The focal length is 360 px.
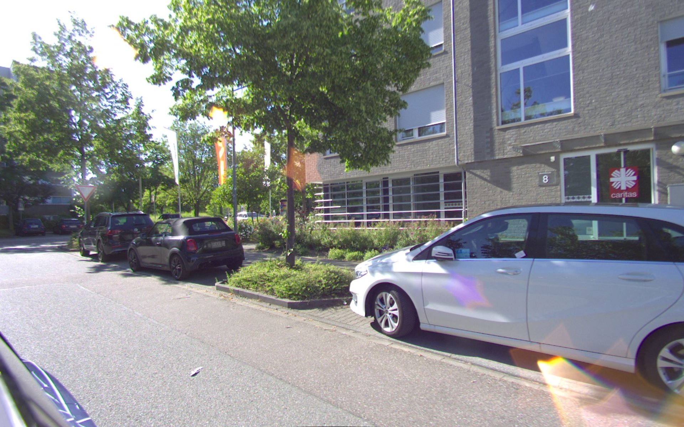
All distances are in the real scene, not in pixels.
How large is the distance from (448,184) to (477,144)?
209 centimetres

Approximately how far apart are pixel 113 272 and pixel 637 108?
14.5 meters

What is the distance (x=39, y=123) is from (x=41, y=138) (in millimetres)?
3005

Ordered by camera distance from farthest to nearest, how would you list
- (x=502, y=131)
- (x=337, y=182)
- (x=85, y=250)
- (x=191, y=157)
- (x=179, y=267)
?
(x=191, y=157), (x=337, y=182), (x=85, y=250), (x=502, y=131), (x=179, y=267)

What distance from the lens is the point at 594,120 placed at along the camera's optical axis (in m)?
9.53

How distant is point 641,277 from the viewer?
2827 mm

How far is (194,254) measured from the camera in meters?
8.29

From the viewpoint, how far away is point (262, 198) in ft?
67.1

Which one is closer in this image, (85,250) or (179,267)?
(179,267)

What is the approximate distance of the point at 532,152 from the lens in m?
10.5

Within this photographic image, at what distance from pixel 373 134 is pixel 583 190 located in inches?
307

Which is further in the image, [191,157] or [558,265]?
[191,157]

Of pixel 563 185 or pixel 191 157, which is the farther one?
pixel 191 157

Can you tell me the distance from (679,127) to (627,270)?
8.39 m

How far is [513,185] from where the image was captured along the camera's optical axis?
10.9 metres

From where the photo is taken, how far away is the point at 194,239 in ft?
27.4

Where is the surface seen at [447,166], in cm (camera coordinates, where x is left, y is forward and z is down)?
(-401, 1290, -161)

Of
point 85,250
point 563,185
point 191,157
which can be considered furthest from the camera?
point 191,157

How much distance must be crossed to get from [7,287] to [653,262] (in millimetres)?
10979

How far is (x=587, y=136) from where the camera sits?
966 centimetres

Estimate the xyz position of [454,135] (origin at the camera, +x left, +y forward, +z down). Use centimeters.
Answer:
(-401, 1212, -256)

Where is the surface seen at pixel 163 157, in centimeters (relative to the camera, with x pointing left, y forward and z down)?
(2093, 4300, -647)

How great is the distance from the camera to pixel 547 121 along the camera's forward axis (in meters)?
10.3
